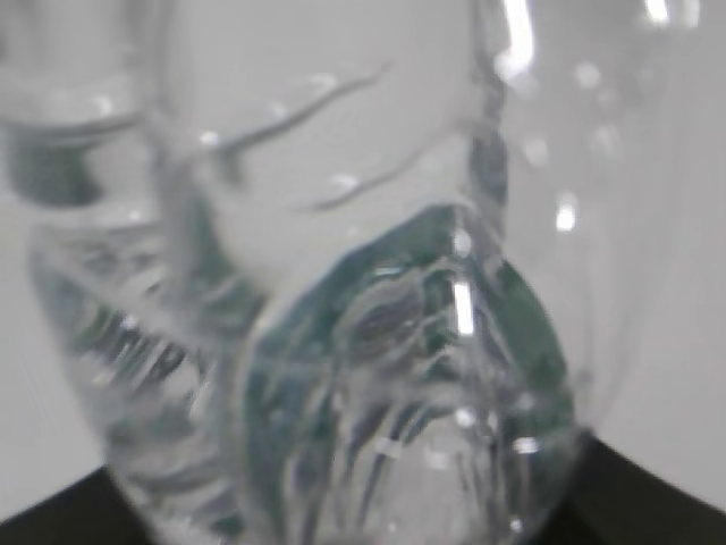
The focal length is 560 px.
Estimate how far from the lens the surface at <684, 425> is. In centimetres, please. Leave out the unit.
32.7
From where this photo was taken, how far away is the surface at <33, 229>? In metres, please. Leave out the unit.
0.308
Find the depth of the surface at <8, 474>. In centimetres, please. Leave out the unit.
31.4
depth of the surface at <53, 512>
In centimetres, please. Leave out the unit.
6.4
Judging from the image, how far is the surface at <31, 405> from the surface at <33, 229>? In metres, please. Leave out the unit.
0.101
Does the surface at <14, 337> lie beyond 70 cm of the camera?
no
